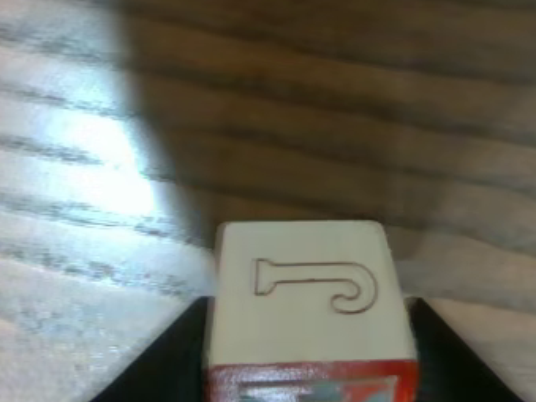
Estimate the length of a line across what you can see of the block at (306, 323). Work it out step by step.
True size ~ 3.0 cm
Edges: (209, 323), (408, 323)
Size in pixels = 408 - 209 = 199 px
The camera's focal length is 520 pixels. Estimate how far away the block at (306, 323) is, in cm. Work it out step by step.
Depth = focal length * true size / size in pixels = 520 * 3.0 / 199 = 7.8 cm
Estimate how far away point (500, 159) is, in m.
0.092
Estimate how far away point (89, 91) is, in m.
0.081
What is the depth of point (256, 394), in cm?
7.4
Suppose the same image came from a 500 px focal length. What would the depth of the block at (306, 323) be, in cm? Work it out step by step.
Depth = focal length * true size / size in pixels = 500 * 3.0 / 199 = 7.5 cm
